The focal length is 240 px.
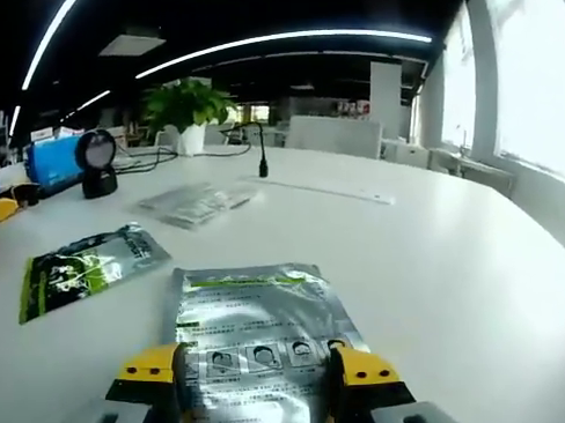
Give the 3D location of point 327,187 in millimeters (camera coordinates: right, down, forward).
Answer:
(80, -43, 437)

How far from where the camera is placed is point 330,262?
0.211 meters

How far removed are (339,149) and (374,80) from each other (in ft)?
15.041

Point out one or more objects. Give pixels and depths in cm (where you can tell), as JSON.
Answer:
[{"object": "green packet", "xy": [82, 271], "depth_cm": 16.5}, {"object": "tabletop", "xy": [485, 282]}, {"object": "silver pouch", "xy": [256, 351], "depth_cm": 11.4}]

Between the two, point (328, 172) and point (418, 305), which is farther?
point (328, 172)

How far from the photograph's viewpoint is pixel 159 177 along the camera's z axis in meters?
0.518

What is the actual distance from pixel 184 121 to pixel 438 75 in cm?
462.0

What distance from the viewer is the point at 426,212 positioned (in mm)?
352

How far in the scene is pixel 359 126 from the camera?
0.994 m

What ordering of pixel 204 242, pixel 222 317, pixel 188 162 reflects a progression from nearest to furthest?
pixel 222 317 → pixel 204 242 → pixel 188 162

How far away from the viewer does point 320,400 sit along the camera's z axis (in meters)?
0.084

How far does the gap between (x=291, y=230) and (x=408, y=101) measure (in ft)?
20.432

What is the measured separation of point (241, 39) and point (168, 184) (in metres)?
4.313

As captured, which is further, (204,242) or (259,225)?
(259,225)

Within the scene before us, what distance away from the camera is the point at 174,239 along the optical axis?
241mm

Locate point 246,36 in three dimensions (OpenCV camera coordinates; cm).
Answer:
(-57.4, -308.1, 344.7)

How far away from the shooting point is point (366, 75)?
4894 mm

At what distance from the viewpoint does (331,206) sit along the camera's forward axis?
0.351 metres
